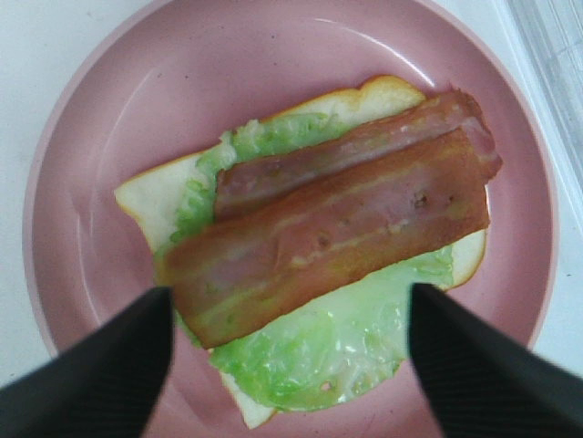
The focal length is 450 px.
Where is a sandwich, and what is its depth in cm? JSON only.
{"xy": [292, 233], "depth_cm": 16.7}
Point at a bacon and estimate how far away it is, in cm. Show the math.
Location: (395, 207)
Opposite edges: (304, 185), (347, 283)
Size in the image = sqrt((347 - 304)^2 + (283 - 185)^2) = 107 px
Physical size ≈ 4.1 cm
Distance = focal length * physical size / size in the image = 450 * 4.1 / 107 = 17.2 cm
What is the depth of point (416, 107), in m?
0.183
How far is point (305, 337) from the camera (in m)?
0.177
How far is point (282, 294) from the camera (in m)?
0.169
